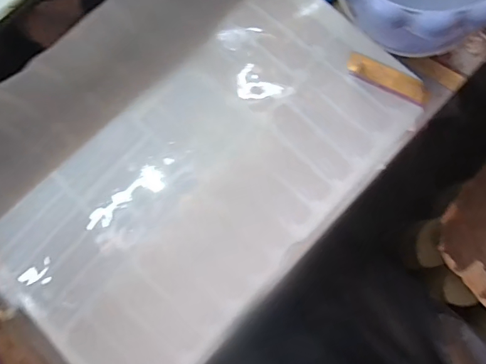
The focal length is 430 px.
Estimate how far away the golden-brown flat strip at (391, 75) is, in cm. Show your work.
Endpoints: (347, 60), (426, 95)
Real size ~ 8.4 cm
Size in pixels = sqrt((426 - 347)**2 + (95 - 60)**2) = 86 px
Depth = focal length * real size / size in pixels = 430 * 8.4 / 86 = 42.0 cm
